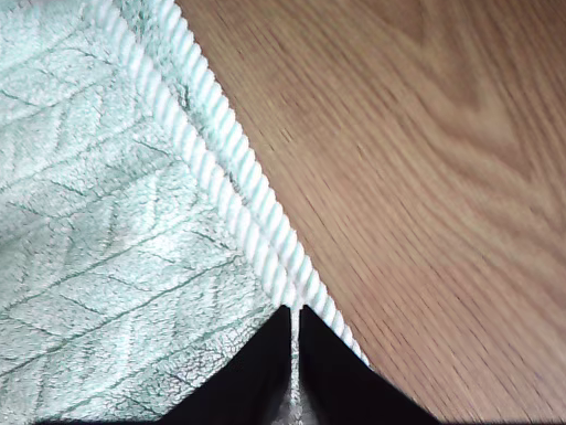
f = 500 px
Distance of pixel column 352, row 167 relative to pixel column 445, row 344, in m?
The estimated distance from pixel column 352, row 167 to pixel column 445, row 344 is 0.077 metres.
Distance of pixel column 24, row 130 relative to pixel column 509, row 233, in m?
The estimated distance from pixel column 24, row 130 to pixel column 509, row 233 is 0.192 metres.
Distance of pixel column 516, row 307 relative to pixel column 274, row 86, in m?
The estimated distance from pixel column 516, row 307 to pixel column 274, row 86 is 0.129 metres.
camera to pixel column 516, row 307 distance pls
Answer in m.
Looking through the camera, pixel column 516, row 307 is about 0.193 metres away.
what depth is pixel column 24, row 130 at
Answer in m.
The camera is separated from pixel column 24, row 130 by 0.193 metres.
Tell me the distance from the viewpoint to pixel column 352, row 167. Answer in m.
Relative to the camera, pixel column 352, row 167 sits at a depth of 0.200 metres.
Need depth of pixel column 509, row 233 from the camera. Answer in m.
The distance from the camera to pixel column 509, row 233 is 0.197 metres.
